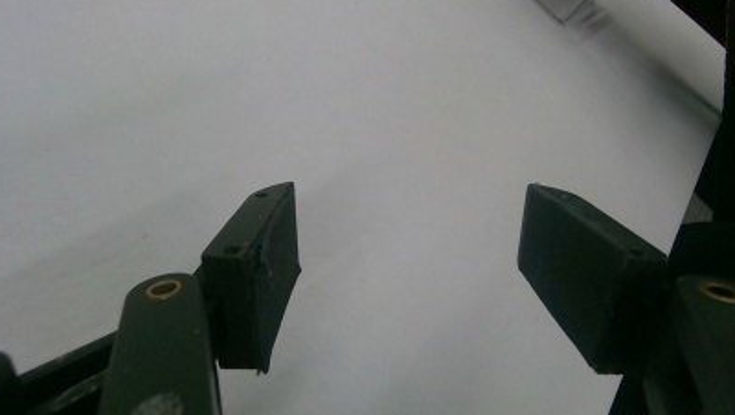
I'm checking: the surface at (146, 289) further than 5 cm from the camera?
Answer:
Yes.
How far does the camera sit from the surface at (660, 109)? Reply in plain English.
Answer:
Roughly 33.5 cm from the viewpoint.
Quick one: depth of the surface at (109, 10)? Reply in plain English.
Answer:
Around 18.2 cm.
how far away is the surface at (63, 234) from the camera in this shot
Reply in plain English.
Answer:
I'd estimate 13.7 cm.
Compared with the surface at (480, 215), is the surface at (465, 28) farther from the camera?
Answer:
Yes.
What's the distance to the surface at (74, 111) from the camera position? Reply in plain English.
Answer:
15.6 cm.
